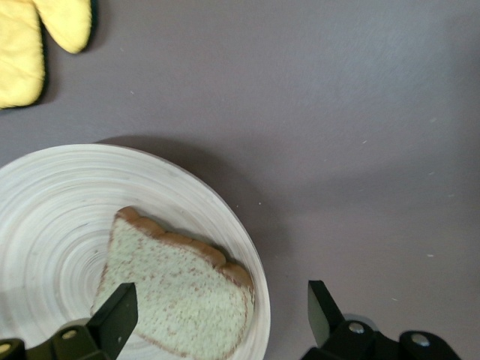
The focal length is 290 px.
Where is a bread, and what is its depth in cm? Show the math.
Location: (196, 296)
Endpoints: (107, 259), (248, 327)
Size in the image = √((248 - 107)² + (327 - 259)²) = 157 px
Actual size ≈ 13.5 cm
Distance = focal length × actual size / size in the image = 290 × 13.5 / 157 = 24.9 cm
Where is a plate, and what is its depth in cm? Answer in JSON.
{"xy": [62, 193], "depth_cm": 24.3}
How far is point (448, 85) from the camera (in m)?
0.239
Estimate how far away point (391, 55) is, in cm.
23.6
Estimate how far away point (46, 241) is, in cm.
26.3
